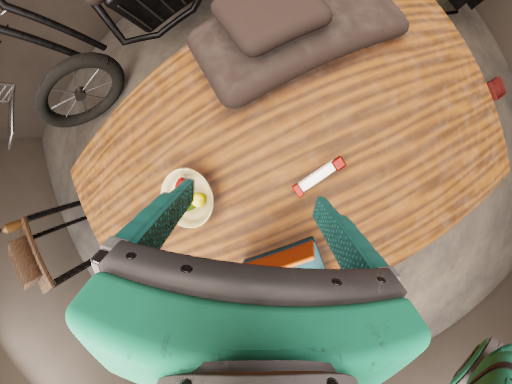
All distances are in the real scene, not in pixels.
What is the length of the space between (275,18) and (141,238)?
1.471 ft

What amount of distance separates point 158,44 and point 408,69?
181.8 centimetres

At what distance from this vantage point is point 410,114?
422mm

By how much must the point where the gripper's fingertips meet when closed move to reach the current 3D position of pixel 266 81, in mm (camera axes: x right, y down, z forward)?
(25, -260, 206)

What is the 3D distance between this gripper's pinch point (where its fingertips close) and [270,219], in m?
0.351

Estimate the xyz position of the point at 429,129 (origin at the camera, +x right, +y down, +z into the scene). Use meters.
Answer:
(0.508, -0.183, 0.415)

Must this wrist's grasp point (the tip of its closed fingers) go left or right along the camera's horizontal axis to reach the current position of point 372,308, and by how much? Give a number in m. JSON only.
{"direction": "right", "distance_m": 0.043}

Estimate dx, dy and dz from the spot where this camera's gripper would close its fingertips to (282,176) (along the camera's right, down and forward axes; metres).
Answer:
(0.070, -0.047, 0.315)

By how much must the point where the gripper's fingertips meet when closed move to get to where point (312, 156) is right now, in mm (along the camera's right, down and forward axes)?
(146, -98, 291)

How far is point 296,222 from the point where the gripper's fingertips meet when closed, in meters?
0.356

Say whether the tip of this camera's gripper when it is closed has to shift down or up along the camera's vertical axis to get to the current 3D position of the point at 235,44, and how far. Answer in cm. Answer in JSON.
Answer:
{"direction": "up", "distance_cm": 33.2}

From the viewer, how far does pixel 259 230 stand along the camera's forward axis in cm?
56.2

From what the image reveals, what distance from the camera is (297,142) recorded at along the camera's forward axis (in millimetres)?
500

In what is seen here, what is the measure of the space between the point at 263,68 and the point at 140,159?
48.4 cm

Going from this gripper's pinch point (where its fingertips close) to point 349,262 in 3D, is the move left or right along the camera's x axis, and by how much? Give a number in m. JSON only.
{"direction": "right", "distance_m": 0.065}

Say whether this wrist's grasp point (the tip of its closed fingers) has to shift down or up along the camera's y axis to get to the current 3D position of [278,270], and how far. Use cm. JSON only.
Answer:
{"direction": "down", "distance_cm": 2.4}

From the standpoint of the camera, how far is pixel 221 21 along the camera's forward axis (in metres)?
0.338

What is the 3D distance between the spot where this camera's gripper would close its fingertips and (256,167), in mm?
331

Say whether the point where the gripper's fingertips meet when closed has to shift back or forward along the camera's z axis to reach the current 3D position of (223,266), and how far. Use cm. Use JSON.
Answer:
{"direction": "back", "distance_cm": 13.5}

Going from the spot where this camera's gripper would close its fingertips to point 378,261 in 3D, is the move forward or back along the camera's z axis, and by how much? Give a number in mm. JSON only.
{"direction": "back", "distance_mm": 106}
